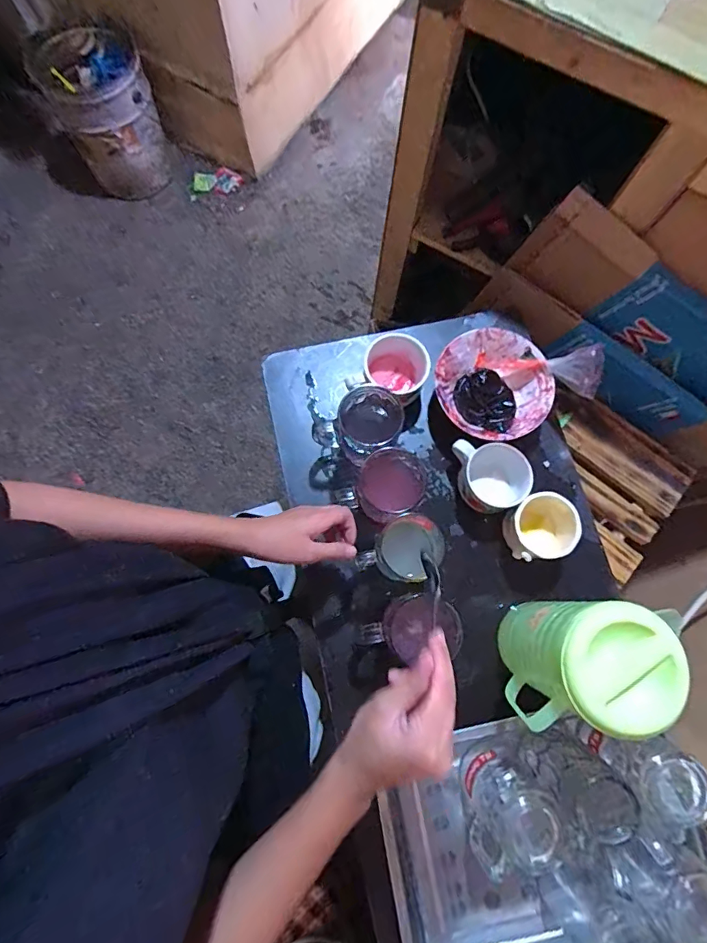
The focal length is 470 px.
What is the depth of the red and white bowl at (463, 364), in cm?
63.5
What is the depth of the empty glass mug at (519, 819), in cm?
49.9
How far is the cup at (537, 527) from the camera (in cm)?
59.3
